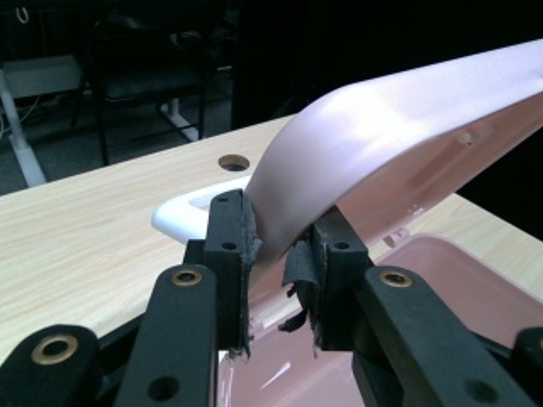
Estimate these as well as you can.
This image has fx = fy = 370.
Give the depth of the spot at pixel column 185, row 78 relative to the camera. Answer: The camera is 136.3 centimetres from the spot at pixel column 185, row 78.
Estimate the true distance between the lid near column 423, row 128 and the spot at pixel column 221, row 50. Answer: It's about 222.6 centimetres.
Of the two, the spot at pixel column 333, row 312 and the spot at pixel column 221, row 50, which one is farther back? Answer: The spot at pixel column 221, row 50 is the more distant one.
